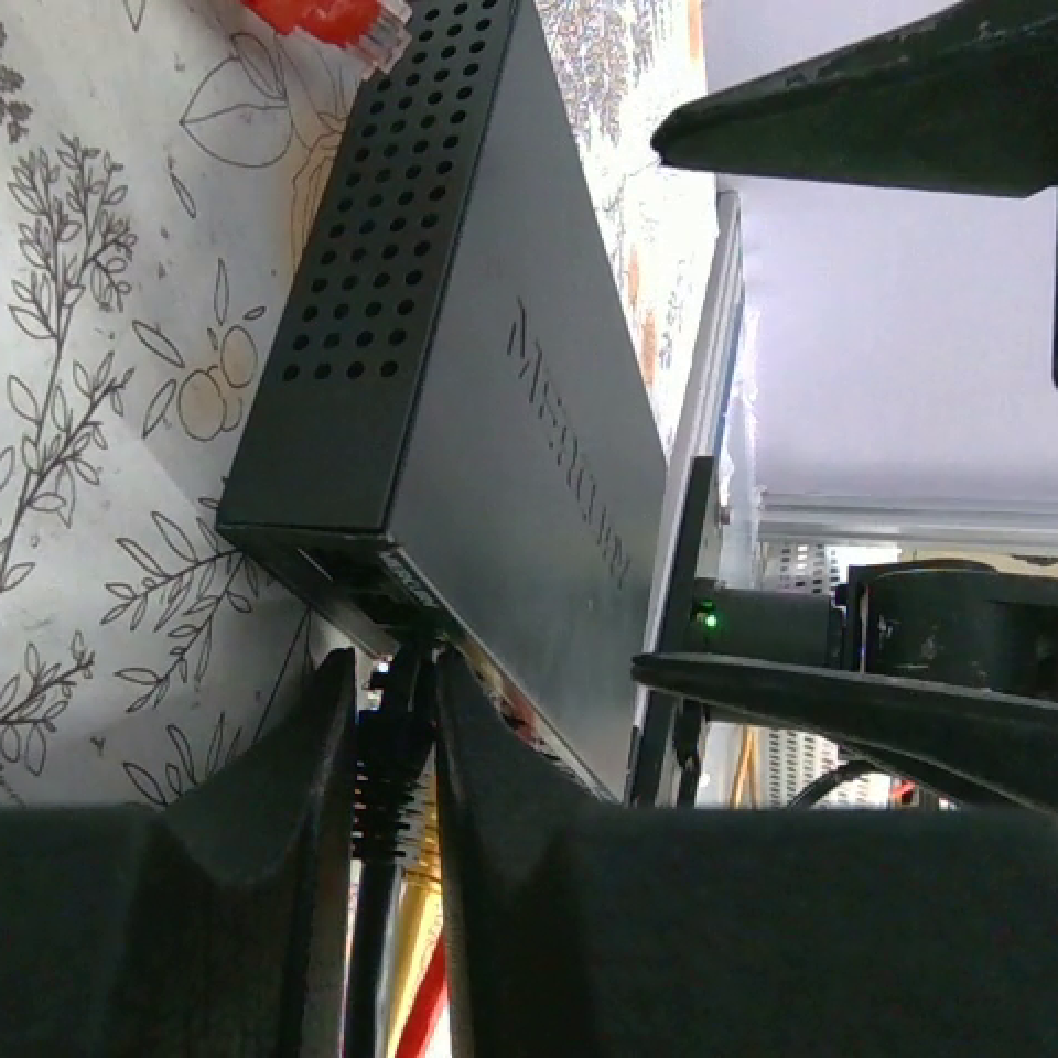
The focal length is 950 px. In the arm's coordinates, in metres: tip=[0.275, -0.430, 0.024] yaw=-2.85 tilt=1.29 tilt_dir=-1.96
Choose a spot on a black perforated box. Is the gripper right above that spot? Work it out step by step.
Black perforated box: at (450, 468)
Spot straight below the gripper: (396, 658)
Offset right in the picture ≈ -0.012 m, after correcting for the viewing angle (in raw pixels, the point is right of the landing spot)
Offset up in the picture ≈ 0.029 m
Picture right, in the arm's axes = (cos(yaw), sin(yaw)) = (cos(-2.85), sin(-2.85)) = (-0.958, -0.287)
Picture up, in the arm's axes = (-sin(yaw), cos(yaw)) = (0.287, -0.958)
Move = offset right × picture right + offset up × picture up = -0.012 × (-0.958, -0.287) + 0.029 × (0.287, -0.958) = (0.020, -0.024) m
New position = tip + move = (0.275, -0.430) + (0.020, -0.024) = (0.295, -0.454) m
Distance to move = √(0.020² + (-0.024)²) = 0.031 m
Lined up (within 0.02 m)? 0.031 ≥ 0.02, so no
